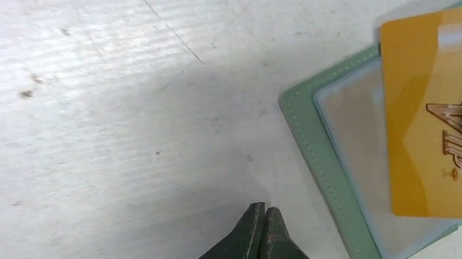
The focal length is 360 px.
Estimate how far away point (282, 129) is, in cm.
15.1
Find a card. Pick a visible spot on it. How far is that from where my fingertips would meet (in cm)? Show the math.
Where the fingertips would meet: at (265, 214), depth ≈ 14.9 cm
Card: at (445, 58), depth ≈ 14.0 cm
Ahead = object depth - fingertip depth = 14.0 - 14.9 = -0.9 cm
Right of the fingertips ≈ 7.1 cm
Down from the fingertips ≈ -6.3 cm
Distance = sqrt(ahead^2 + right^2 + down^2) = sqrt((-0.9)^2 + 7.1^2 + (-6.3)^2) = 9.5 cm
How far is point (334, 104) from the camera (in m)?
0.155
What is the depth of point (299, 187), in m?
0.160
